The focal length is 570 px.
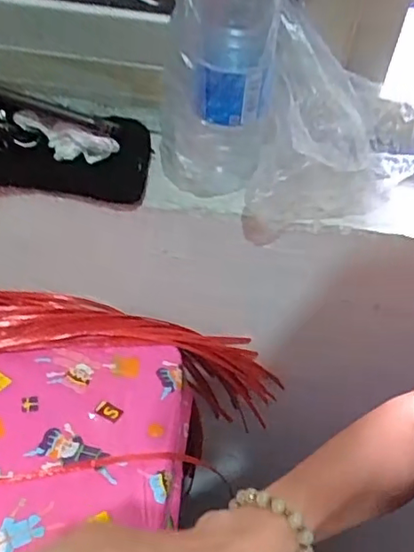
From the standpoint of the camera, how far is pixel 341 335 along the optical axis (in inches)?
22.76

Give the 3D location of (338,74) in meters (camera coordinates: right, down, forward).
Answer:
(0.109, -0.161, 0.506)

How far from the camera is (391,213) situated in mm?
518

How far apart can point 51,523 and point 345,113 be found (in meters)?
0.404

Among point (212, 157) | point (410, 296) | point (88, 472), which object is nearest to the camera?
point (88, 472)

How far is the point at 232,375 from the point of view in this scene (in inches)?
23.62

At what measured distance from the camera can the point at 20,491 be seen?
42.4cm

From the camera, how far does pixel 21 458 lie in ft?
1.476

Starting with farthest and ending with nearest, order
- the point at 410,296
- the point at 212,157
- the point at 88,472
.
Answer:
the point at 410,296 → the point at 212,157 → the point at 88,472

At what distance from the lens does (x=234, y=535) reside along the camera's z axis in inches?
10.70

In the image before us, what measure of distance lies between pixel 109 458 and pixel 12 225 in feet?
0.738

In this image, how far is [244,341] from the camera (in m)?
0.591

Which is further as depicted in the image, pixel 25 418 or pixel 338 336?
pixel 338 336

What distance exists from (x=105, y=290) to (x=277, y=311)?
0.563 ft

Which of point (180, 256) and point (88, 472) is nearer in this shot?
point (88, 472)

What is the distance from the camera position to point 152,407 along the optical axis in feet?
1.643

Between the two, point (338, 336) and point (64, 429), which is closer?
point (64, 429)

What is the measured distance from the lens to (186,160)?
0.490 meters

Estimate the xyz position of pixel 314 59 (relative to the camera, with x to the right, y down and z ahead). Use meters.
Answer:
(0.086, -0.168, 0.489)

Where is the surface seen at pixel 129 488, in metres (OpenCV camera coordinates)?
(-0.064, 0.174, 0.437)

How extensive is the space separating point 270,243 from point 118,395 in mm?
193

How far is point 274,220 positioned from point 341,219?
5.8 cm

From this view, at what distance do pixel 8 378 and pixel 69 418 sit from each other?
7.6cm
